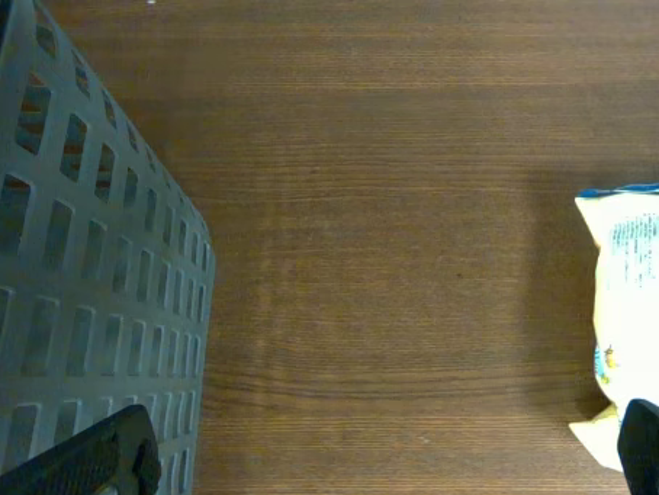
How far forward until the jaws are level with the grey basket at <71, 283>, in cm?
about 8.2 centimetres
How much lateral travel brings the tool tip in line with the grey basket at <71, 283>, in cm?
11.8 centimetres left
